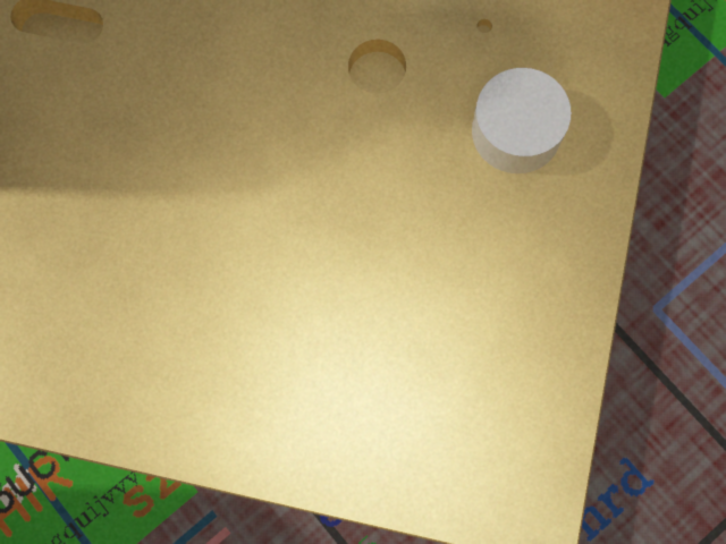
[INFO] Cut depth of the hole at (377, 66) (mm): 8
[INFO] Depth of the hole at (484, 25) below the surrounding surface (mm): 4
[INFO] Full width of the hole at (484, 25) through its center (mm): 4
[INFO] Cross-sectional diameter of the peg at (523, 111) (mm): 23
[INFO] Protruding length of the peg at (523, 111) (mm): 13
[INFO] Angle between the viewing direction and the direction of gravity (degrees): 13
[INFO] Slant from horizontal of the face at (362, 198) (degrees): 0
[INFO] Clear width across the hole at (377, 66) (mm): 15
